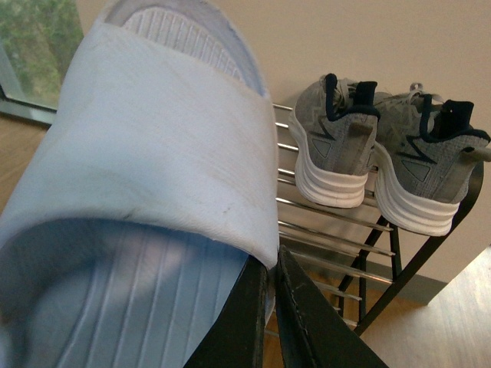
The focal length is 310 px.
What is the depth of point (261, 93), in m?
0.137
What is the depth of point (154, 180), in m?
0.075
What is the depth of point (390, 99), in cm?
35.2
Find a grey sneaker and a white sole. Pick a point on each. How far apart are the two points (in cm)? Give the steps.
Grey sneaker: at (428, 149), depth ≈ 29.9 cm
White sole: at (425, 216), depth ≈ 31.5 cm
Difference in the image plane ≈ 6.8 cm
Depth difference = 31.5 - 29.9 = 1.6 cm
Distance = √(difference in the image plane² + depth difference²) = √(6.8² + 1.6²) = 7.0 cm
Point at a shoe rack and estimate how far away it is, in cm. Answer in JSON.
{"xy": [336, 229], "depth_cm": 71.9}
